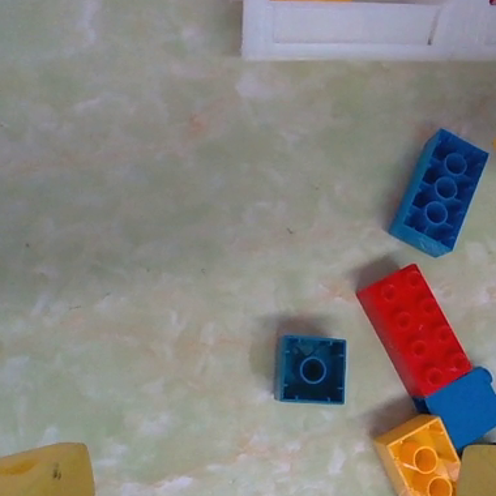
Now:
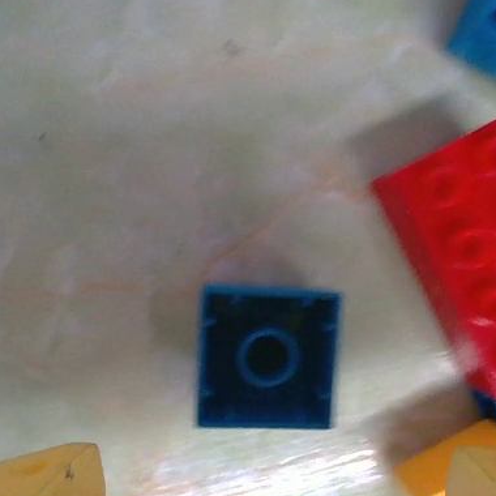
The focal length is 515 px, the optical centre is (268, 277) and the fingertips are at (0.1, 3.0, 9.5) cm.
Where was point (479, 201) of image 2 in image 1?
[406, 300]
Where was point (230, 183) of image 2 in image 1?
[289, 292]
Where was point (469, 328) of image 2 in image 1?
[405, 358]
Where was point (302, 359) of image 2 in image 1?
[328, 372]
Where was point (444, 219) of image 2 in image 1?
[390, 307]
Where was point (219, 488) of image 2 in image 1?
[283, 451]
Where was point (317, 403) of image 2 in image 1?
[337, 392]
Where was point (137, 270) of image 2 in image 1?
[244, 333]
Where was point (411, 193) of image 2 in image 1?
[375, 296]
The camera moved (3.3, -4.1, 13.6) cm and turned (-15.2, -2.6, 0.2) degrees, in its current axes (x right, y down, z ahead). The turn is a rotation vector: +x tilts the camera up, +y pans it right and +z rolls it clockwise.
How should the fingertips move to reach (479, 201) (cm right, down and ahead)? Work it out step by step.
In image 1: (406, 300)
Lens distortion: small
Without the rotation = (406, 300) rotated by (15.2, 2.6, -0.2) degrees = (435, 160)
Disparity in x = 435 - 479 = -44 px
Pixels from centre = 435 - 268 = 167 px
Depth = (focal length * move right - pixels from centre * move ahead) / disparity = (515 * 3.3 - 167 * 13.6) / (-44) = (1699.5 - 2271.2) / (-44) = -571.7 / (-44) = 13.0 cm
Right of the camera = (x - centre x) * depth / focal length = (479 - 268) * 13.0 / 515 = 5.3 cm
Down from the camera = (y - centre y) * depth / focal length = (201 - 277) * 13.0 / 515 = -1.9 cm
From the fingertips = (right, down, depth) - fingertips = (5.3, -1.9, 13.0) - (0.1, 3.0, 9.5) = (5.2, -4.9, 3.5) cm
Between the fingers? no
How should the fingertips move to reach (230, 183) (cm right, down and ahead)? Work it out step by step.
In image 1: (289, 292)
Lens distortion: small
Without the rotation = (289, 292) rotated by (15.2, 2.6, -0.2) degrees = (313, 153)
Disparity in x = 313 - 230 = 83 px
Pixels from centre = 313 - 268 = 45 px
Depth = (focal length * move right - pixels from centre * move ahead) / disparity = (515 * 3.3 - 45 * 13.6) / 83 = (1699.5 - 612) / 83 = 1087.5 / 83 = 13.1 cm
Right of the camera = (x - centre x) * depth / focal length = (230 - 268) * 13.1 / 515 = -1.0 cm
Down from the camera = (y - centre y) * depth / focal length = (183 - 277) * 13.1 / 515 = -2.4 cm
From the fingertips = (right, down, depth) - fingertips = (-1.0, -2.4, 13.1) - (0.1, 3.0, 9.5) = (-1.1, -5.4, 3.6) cm
Between the fingers? no
